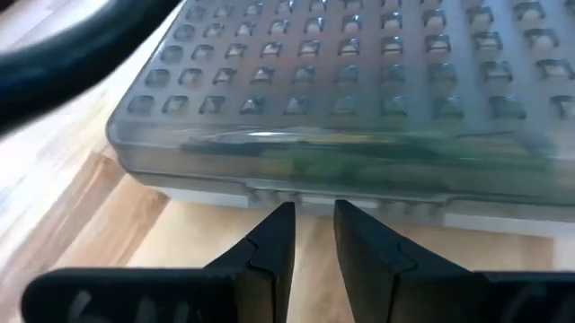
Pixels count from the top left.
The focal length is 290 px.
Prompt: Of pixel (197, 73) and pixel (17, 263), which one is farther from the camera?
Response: When pixel (17, 263) and pixel (197, 73) are compared by camera distance, the farther is pixel (17, 263).

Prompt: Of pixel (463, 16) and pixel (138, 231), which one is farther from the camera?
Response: When pixel (138, 231) and pixel (463, 16) are compared by camera distance, the farther is pixel (138, 231).

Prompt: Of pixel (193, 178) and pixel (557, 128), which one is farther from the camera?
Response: When pixel (557, 128) and pixel (193, 178) are compared by camera distance, the farther is pixel (193, 178).

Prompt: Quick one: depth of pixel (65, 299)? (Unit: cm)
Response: Pixel (65, 299) lies at roughly 3.5 cm from the camera.

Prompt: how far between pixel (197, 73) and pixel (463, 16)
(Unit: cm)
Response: The straight-line distance between pixel (197, 73) and pixel (463, 16) is 12.1 cm.

